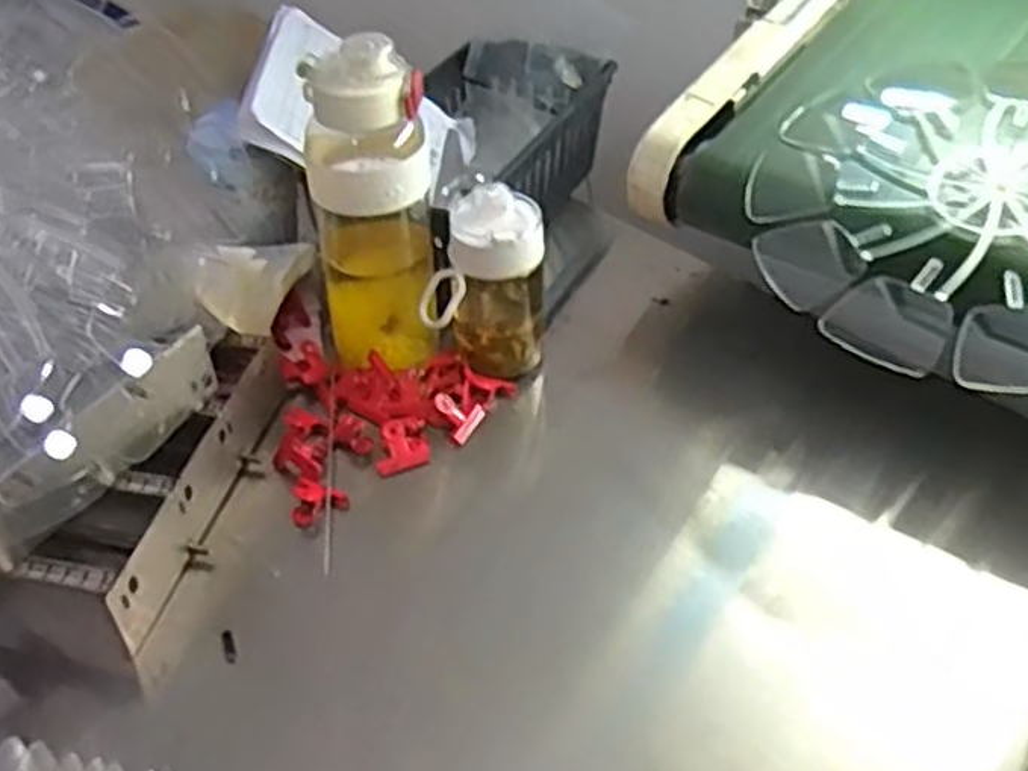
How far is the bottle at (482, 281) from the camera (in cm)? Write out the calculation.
Opposite edges: (491, 180), (484, 376)
True size ≈ 15.0 cm
Apparent size = √((491 − 484)² + (376 − 180)²) = 196 px
Focal length ≈ 970 px
Depth = focal length × true size / apparent size = 970 × 15.0 / 196 = 74.2 cm
